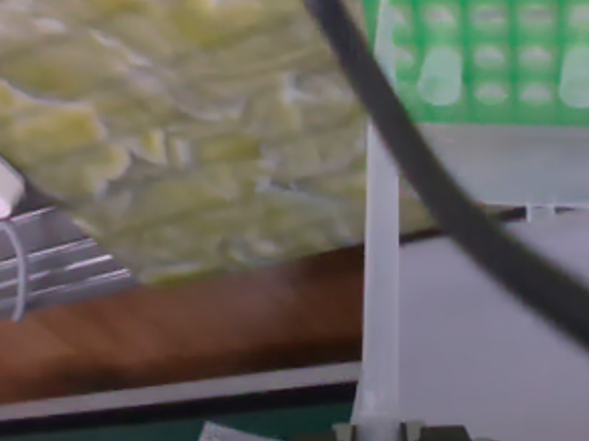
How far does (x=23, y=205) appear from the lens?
2.289 ft

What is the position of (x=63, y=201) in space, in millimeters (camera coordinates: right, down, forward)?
(-163, -14, 676)

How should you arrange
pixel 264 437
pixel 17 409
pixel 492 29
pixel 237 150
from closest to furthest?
pixel 492 29 < pixel 237 150 < pixel 264 437 < pixel 17 409

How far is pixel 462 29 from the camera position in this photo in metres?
0.314

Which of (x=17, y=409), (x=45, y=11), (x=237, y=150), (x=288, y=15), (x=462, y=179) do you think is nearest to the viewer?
(x=462, y=179)

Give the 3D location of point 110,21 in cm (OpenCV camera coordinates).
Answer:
(-10.4, -11.4, 53.4)

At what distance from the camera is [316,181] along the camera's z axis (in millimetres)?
602

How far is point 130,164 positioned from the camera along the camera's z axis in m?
0.630

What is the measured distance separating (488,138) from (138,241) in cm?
39.2

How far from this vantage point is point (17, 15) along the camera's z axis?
21.53 inches

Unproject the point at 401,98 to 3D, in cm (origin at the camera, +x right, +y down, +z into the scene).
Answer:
(4.1, -4.7, 34.8)

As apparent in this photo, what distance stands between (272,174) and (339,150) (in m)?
0.054

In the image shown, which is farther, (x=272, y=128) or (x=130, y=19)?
(x=272, y=128)

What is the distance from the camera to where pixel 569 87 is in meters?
0.306

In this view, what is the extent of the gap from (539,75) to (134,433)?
97.9cm

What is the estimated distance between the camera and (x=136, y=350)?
2521mm

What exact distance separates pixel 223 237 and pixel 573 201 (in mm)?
312

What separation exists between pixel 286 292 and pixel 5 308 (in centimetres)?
139.2

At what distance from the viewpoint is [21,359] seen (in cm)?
265.5

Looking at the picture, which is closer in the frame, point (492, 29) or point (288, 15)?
point (492, 29)

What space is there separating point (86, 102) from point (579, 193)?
1.063ft

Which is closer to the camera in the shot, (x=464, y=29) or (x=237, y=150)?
(x=464, y=29)

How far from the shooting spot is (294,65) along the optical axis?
52.8 centimetres
